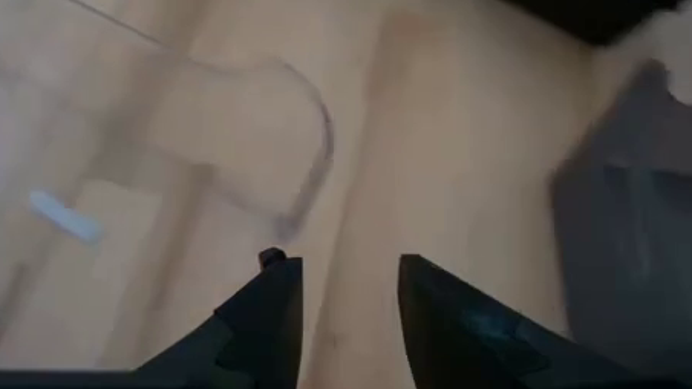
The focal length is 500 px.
Report the depth value at the spot at pixel column 219, row 267. Measure in centimetres. Around 23.6 cm.
Estimate the camera's range to the spot at pixel column 147, row 163. Measure in centimetres. Around 25.2 cm.
How far off is the spot at pixel column 360, row 253 from whoever took this picture? Measure in centimetres. Around 25.0 cm.
Tell me the distance from the viewpoint to the spot at pixel column 548, row 333. Measure in centimetres. Around 7.2 cm.
Tell me the distance from the viewpoint to the spot at pixel column 110, row 170. Measure in centimetres. Around 24.7 cm.
From the camera, how far is the spot at pixel column 218, row 170? Measure in centimetres. Around 25.6 cm.
Depth to the spot at pixel column 349, row 149, please. Measure in centimetres. Around 27.3 cm.
